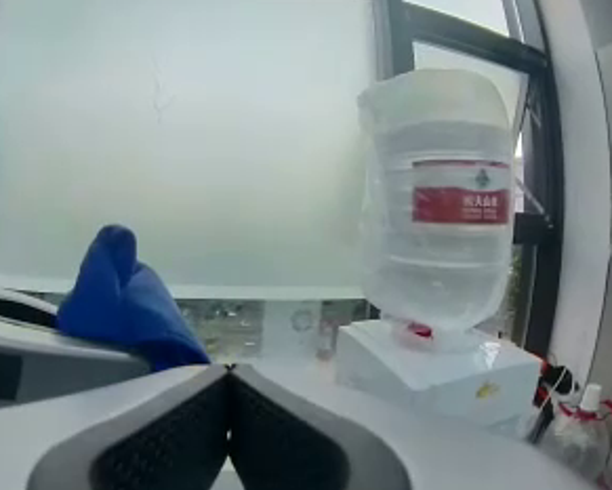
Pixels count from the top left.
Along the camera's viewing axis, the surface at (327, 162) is 1128 millimeters out.
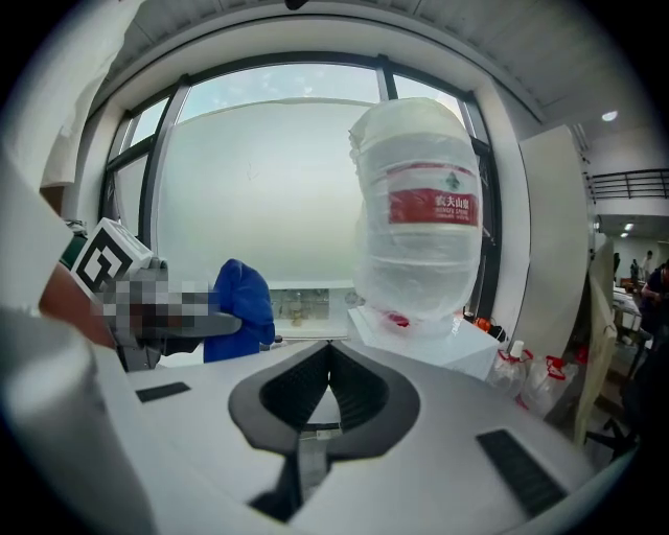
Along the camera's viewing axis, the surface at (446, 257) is 217 millimeters out.
